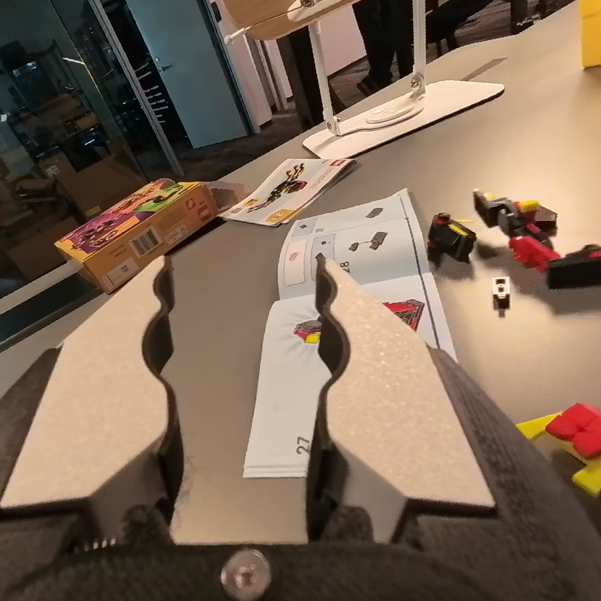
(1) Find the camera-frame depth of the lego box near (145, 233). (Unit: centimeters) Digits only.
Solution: 41.2
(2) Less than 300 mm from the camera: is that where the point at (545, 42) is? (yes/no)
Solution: No
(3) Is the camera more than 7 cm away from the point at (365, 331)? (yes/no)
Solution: Yes
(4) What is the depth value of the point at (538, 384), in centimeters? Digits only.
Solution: 18.9
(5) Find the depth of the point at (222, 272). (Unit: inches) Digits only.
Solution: 14.3
